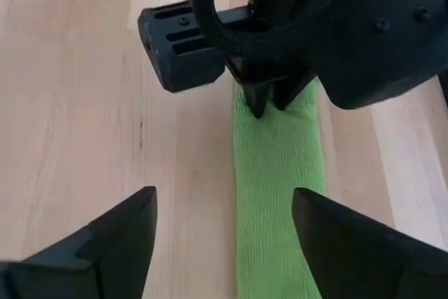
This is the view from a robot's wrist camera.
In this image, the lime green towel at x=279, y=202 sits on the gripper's right.
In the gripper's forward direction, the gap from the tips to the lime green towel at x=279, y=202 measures 10.2 centimeters.
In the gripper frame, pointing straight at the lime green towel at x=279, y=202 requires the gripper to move down.
